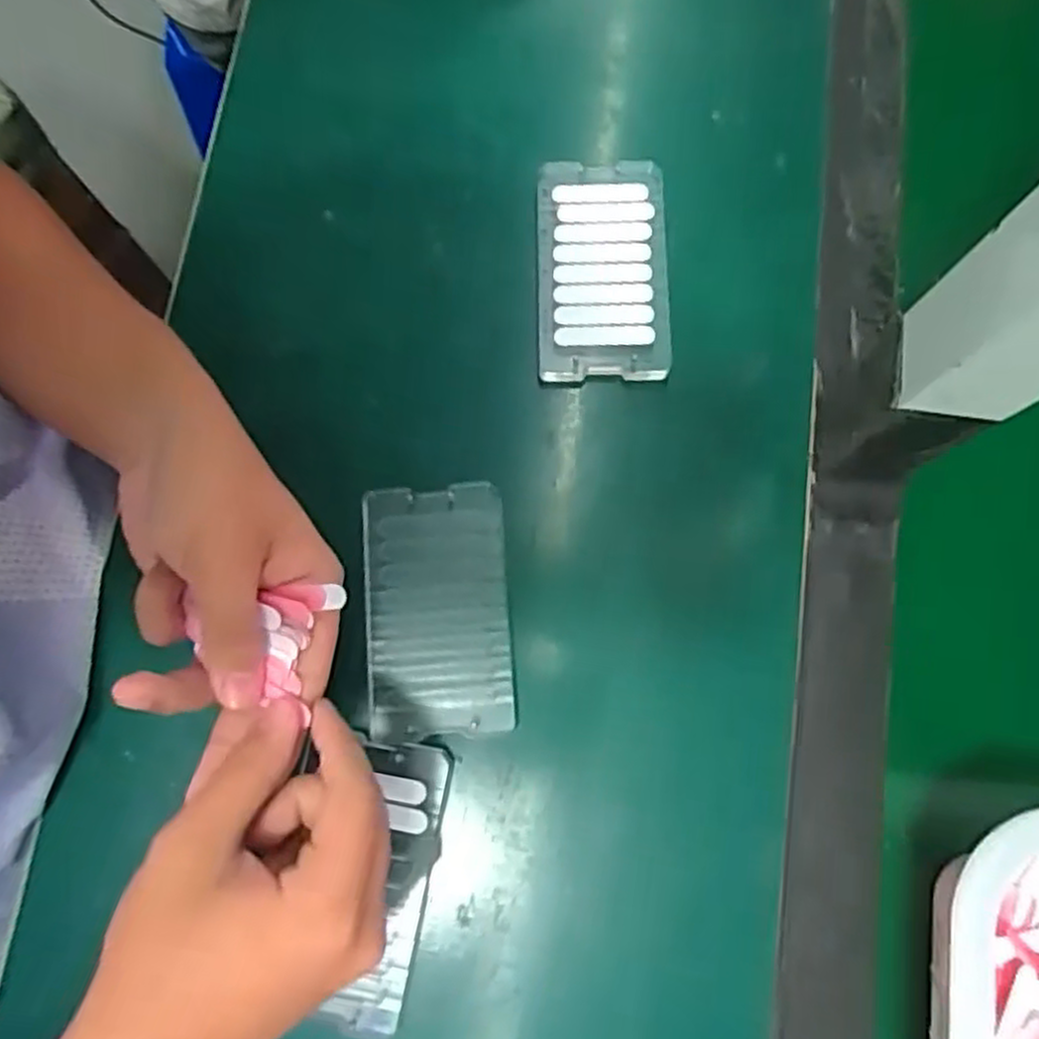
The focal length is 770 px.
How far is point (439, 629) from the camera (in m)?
0.37
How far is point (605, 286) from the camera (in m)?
0.40
